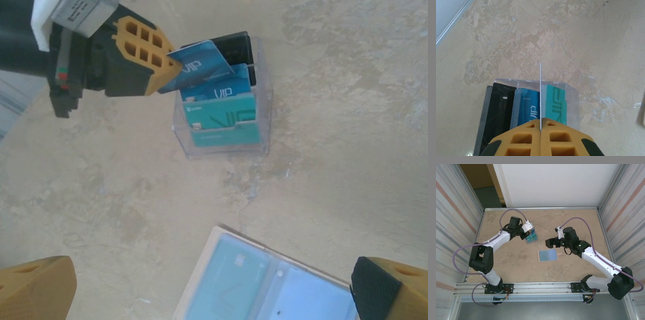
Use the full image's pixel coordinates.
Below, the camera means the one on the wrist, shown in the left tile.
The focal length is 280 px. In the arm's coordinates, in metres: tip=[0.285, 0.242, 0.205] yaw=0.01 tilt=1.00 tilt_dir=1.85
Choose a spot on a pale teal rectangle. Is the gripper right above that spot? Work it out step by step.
Pale teal rectangle: pixel (228, 284)
Where the gripper would land: (294, 297)
Offset right in the picture ≈ -0.062 m
Offset up in the picture ≈ 0.013 m
Picture right, in the arm's axes = (cos(yaw), sin(yaw)) = (cos(0.01), sin(0.01)) = (1.000, 0.010)
Picture up, in the arm's axes = (-sin(yaw), cos(yaw)) = (-0.010, 1.000)
Move = offset right × picture right + offset up × picture up = -0.062 × (1.000, 0.010) + 0.013 × (-0.010, 1.000) = (-0.062, 0.012) m
Goal = tip + move = (0.285, 0.242) + (-0.062, 0.012) = (0.223, 0.254) m
Distance to move = √((-0.062)² + 0.012²) = 0.063 m
Lined up (within 0.02 m)? 0.063 ≥ 0.02, so no
